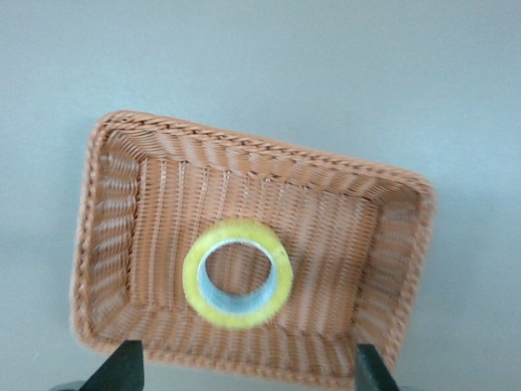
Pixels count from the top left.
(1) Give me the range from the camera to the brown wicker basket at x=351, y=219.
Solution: Looks like 42.0 centimeters.
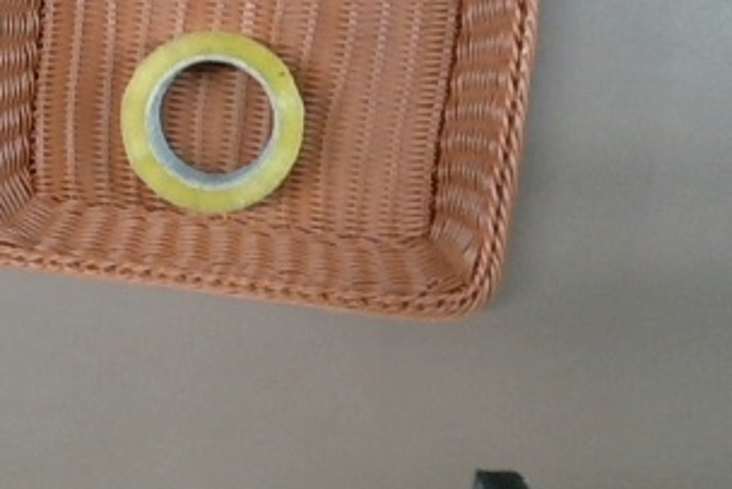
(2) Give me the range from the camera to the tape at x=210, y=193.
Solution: Looks like 58.1 centimeters.
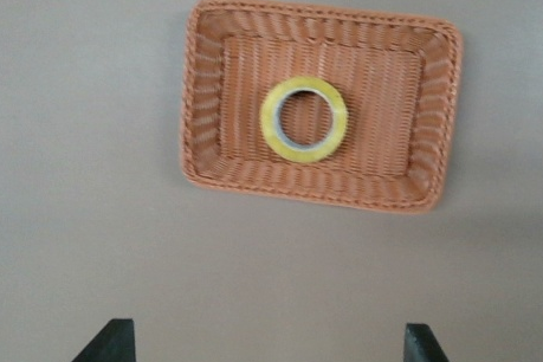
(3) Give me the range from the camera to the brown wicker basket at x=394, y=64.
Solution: Looks like 62.2 centimeters.
